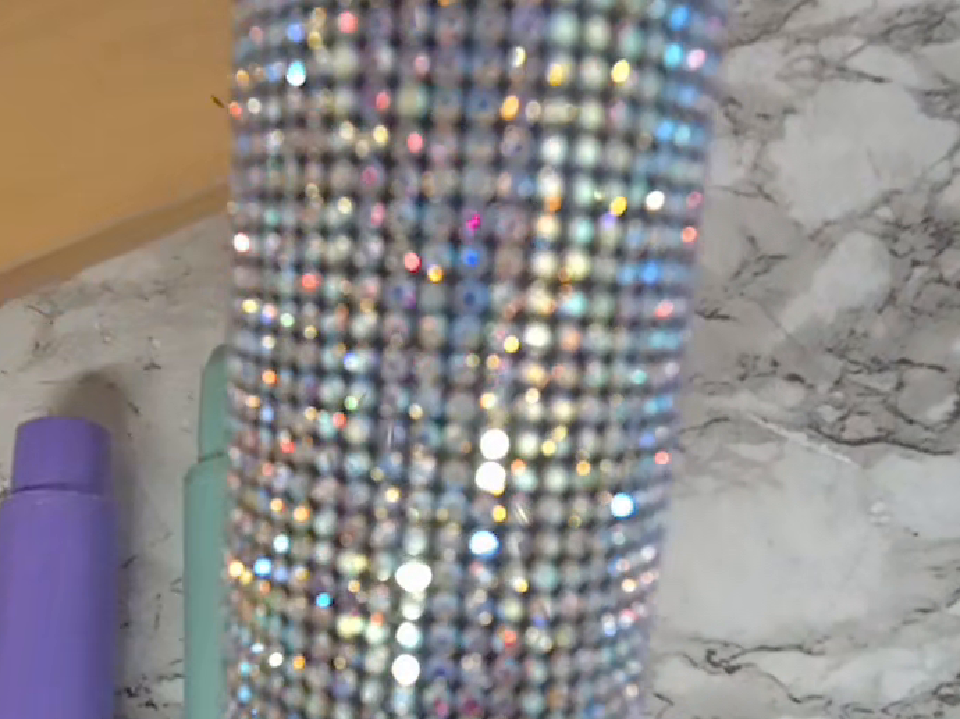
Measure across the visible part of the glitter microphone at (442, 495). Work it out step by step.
Actual span ≈ 3.4 cm
Edge pixels: (223, 488), (668, 503)
Span in pixels = sqrt((668 - 223)^2 + (503 - 488)^2) = 445 px
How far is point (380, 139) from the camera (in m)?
0.060
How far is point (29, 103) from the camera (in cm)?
21.2
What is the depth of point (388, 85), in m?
0.060
